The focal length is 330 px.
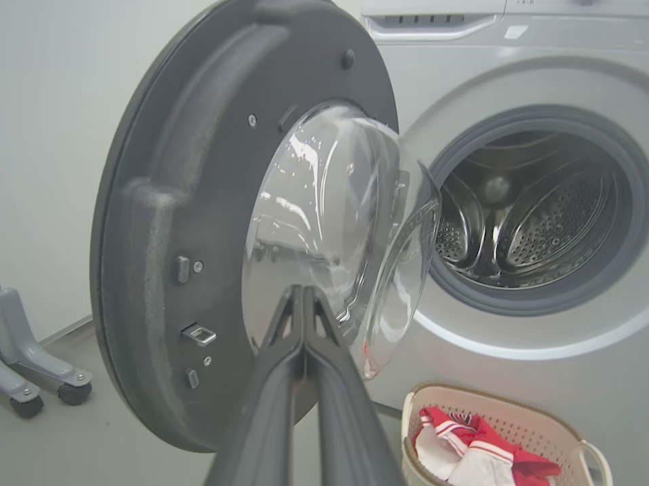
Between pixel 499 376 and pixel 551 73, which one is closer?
pixel 551 73

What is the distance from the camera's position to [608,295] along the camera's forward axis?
1.515 feet

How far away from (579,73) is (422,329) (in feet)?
1.293

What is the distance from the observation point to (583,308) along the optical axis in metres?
0.478

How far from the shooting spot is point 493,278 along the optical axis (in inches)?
20.16

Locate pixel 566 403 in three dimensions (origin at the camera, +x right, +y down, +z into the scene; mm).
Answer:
(365, 244, 521)

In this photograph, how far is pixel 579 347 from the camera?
0.485 metres

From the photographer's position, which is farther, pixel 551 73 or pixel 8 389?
pixel 8 389

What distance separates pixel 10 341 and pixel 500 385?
91.3cm

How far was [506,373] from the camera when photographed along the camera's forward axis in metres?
0.532

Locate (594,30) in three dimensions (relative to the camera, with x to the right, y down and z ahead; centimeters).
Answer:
(28.1, -22.2, 34.4)

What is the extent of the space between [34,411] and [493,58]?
90.8 centimetres

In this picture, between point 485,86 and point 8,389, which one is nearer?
point 485,86

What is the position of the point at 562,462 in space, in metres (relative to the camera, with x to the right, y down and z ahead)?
(0.325, 0.301, 0.467)

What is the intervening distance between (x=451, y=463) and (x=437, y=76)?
521mm

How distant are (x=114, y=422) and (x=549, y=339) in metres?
0.733

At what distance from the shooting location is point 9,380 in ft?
1.859

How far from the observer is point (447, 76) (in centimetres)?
38.9

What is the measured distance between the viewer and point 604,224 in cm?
44.1

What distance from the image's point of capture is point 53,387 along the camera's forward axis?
0.618 metres

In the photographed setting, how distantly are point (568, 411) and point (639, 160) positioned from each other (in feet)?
1.230
